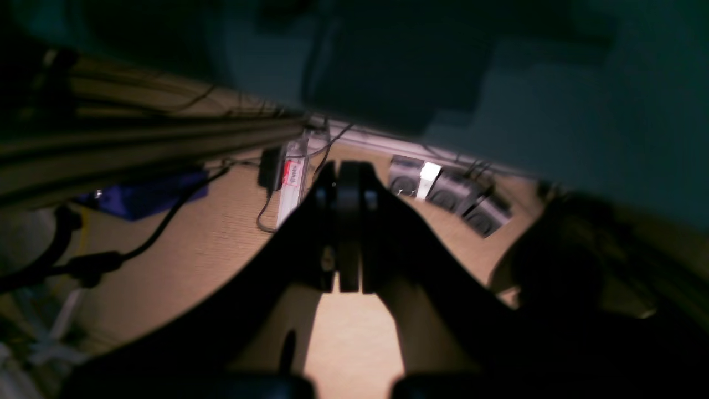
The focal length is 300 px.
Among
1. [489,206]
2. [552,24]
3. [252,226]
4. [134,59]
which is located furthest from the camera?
[252,226]

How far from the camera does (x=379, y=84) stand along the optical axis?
0.589ft

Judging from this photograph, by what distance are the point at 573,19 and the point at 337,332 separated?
1.151m

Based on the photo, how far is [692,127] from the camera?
0.512 ft

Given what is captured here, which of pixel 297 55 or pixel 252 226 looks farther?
pixel 252 226

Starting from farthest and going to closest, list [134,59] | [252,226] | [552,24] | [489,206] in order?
[252,226]
[489,206]
[134,59]
[552,24]

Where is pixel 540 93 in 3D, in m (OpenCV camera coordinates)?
(0.101, -0.058, 0.165)

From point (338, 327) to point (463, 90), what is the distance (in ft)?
3.594

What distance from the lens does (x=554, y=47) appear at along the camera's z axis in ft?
0.517

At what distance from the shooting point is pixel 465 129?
0.177m

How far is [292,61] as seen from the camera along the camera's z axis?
0.185 metres

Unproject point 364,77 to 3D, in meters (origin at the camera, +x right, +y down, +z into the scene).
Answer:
(0.006, -0.073, 0.180)

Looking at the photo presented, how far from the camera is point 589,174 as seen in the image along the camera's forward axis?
0.561ft

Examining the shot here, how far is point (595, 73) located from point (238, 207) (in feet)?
3.407

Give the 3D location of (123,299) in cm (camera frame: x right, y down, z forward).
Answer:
(-95.0, 40.8, 123.4)

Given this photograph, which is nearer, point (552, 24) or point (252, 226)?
point (552, 24)

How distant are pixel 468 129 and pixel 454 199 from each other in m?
0.667

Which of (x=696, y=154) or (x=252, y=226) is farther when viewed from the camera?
(x=252, y=226)

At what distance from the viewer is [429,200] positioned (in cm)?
83.3

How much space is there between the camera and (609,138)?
0.164 meters

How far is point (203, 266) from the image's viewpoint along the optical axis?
44.61 inches

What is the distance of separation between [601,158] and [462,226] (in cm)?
71.8

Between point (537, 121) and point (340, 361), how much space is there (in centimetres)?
120.6
